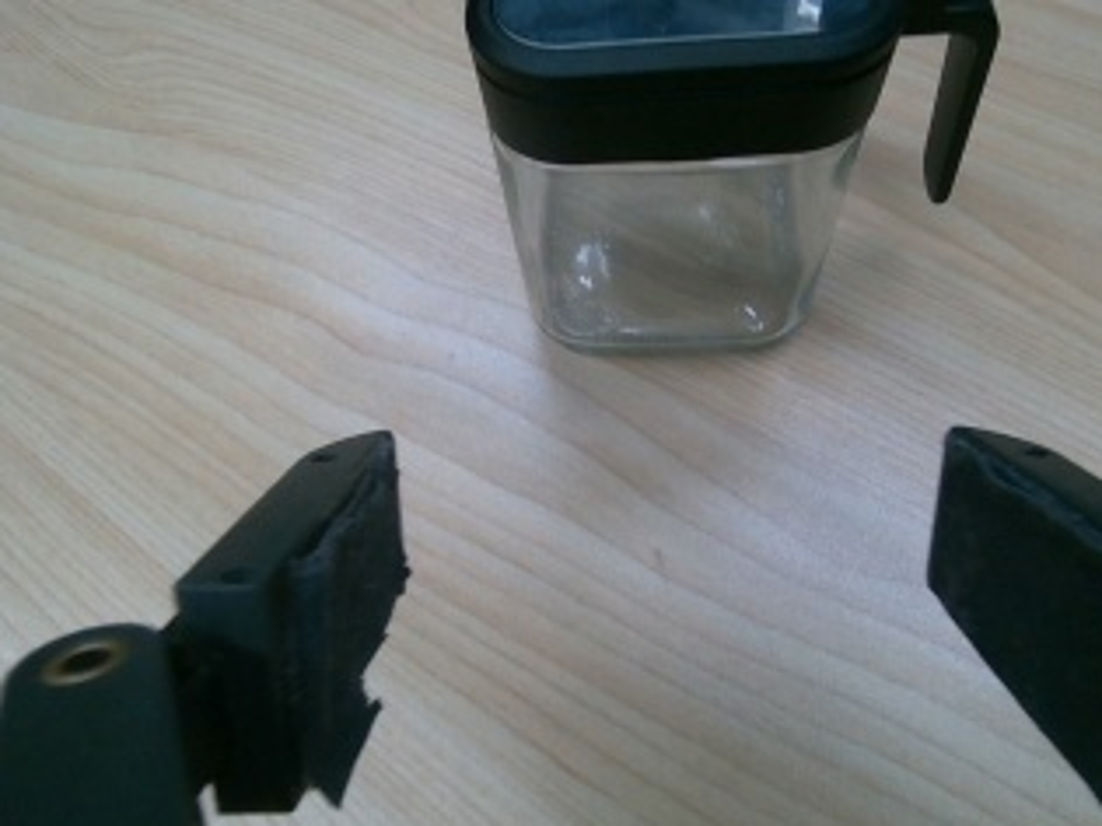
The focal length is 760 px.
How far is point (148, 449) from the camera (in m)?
0.192
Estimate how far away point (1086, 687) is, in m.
0.073
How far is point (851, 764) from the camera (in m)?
0.150
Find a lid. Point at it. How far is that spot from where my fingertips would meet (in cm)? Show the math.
Where the fingertips would meet: at (660, 464), depth ~ 11.2 cm
Lid: at (620, 78), depth ~ 12.1 cm
Forward = object depth - fingertip depth = 12.1 - 11.2 = 0.9 cm
Right of the fingertips ~ -0.6 cm
Down from the fingertips ~ -6.1 cm
Distance = sqrt(forward**2 + right**2 + down**2) = sqrt(0.9**2 + (-0.6)**2 + (-6.1)**2) = 6.2 cm
